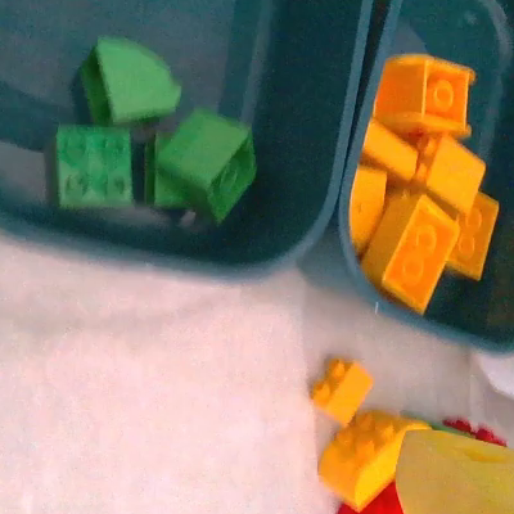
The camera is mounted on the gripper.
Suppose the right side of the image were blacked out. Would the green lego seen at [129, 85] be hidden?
no
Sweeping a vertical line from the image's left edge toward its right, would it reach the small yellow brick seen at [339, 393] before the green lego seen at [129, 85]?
no
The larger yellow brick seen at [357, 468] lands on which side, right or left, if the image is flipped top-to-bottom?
right
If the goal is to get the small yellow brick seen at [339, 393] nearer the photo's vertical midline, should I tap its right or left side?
right
